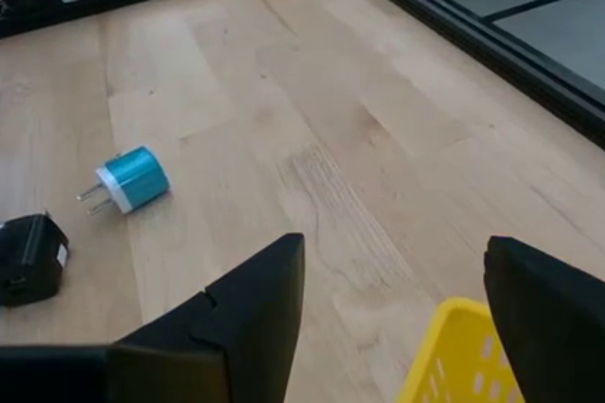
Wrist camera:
**Question:** If only the left half of the picture were kept, would the black charger be cropped out?
**Answer:** no

**Question:** If the gripper visits the black charger and then comes home, is the outward part of the trip rightward as seen from the wrist camera?
**Answer:** no

